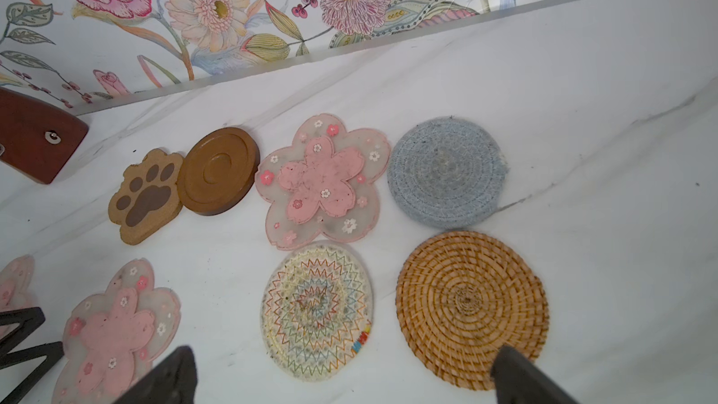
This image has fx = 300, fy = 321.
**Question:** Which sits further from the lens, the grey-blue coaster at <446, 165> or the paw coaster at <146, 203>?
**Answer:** The paw coaster.

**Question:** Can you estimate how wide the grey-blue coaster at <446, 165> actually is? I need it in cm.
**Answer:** 10.2 cm.

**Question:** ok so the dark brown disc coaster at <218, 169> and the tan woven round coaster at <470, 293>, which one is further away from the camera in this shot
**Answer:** The dark brown disc coaster.

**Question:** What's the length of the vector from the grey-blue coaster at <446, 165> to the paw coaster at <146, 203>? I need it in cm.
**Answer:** 36.1 cm.

